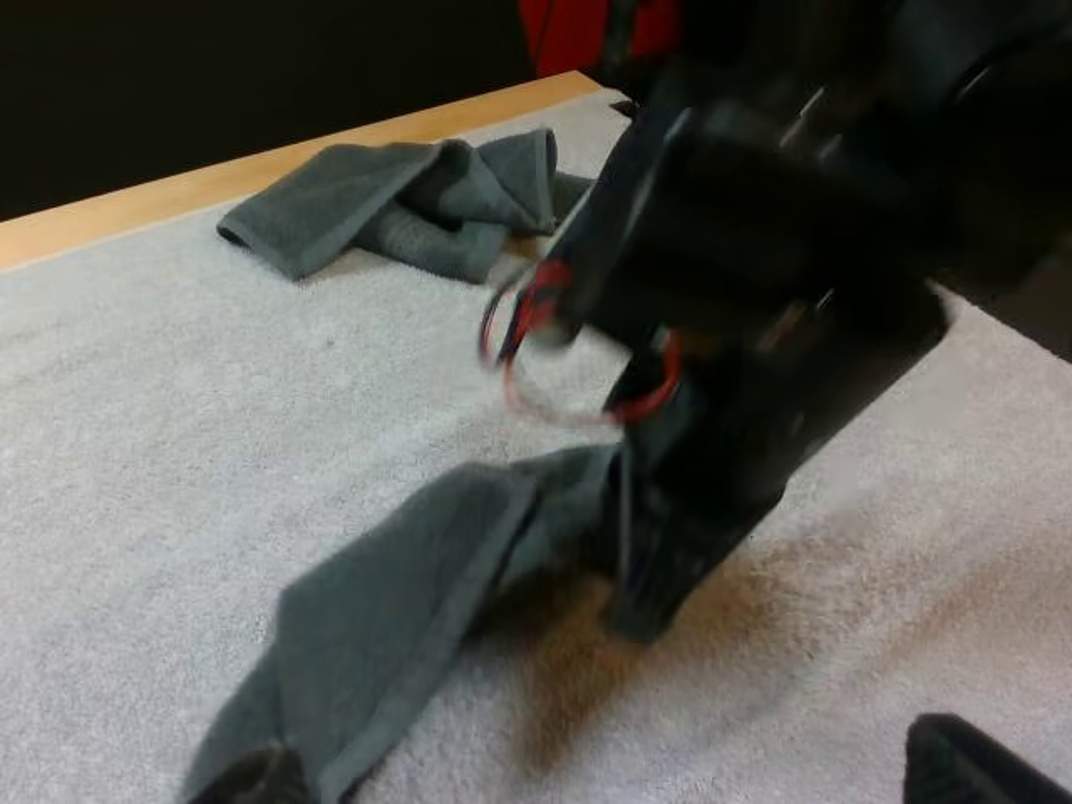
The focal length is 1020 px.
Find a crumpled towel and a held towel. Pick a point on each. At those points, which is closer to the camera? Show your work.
Crumpled towel: pixel (402, 198), depth ≈ 67.2 cm
Held towel: pixel (402, 612), depth ≈ 44.6 cm
Compare the depths: 44.6 < 67.2
Closer: held towel
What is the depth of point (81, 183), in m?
0.75
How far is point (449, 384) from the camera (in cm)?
56.9
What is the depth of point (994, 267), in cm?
27.5
